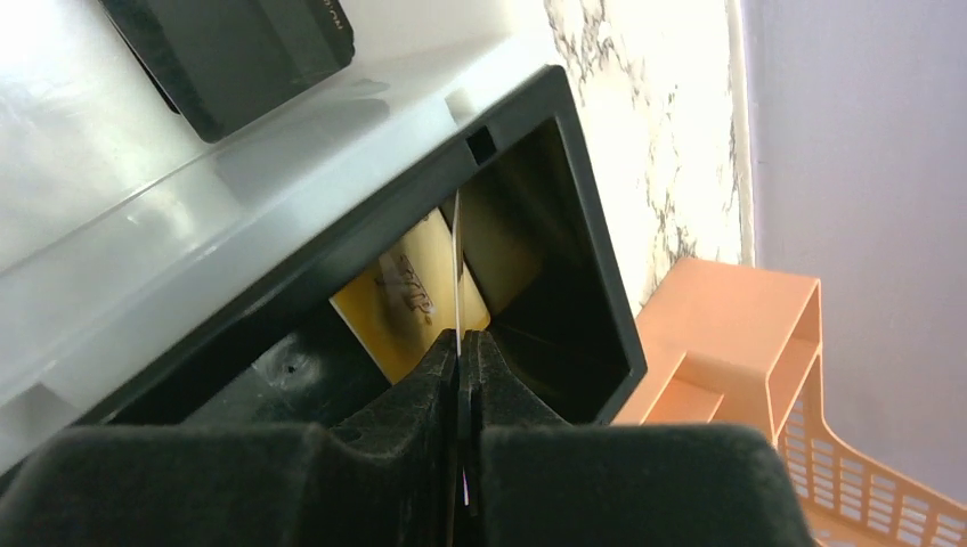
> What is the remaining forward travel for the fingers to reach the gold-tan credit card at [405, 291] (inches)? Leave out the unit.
1.1
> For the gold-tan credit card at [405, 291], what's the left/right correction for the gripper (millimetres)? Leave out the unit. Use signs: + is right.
-22
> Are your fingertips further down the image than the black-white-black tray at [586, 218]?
Yep.
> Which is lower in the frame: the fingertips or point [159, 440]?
Point [159, 440].
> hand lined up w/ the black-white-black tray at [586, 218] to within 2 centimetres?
Nope.
